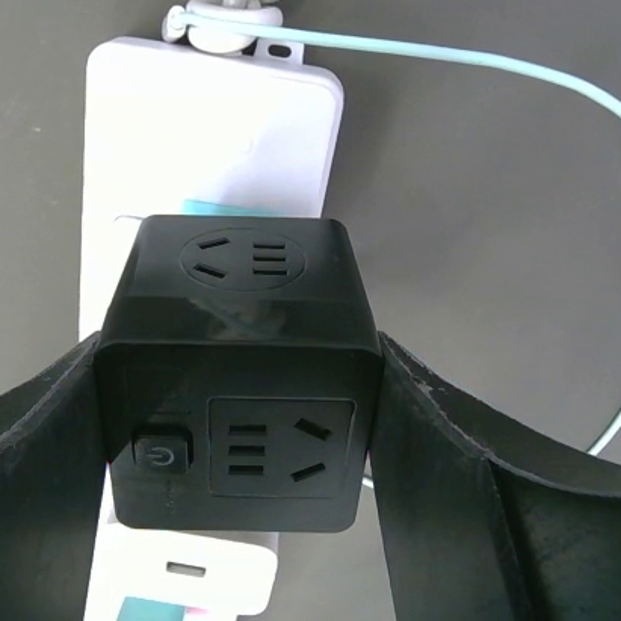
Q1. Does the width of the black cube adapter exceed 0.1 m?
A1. Nope

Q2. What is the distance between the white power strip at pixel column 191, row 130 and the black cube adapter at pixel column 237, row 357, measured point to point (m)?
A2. Best guess: 0.091 m.

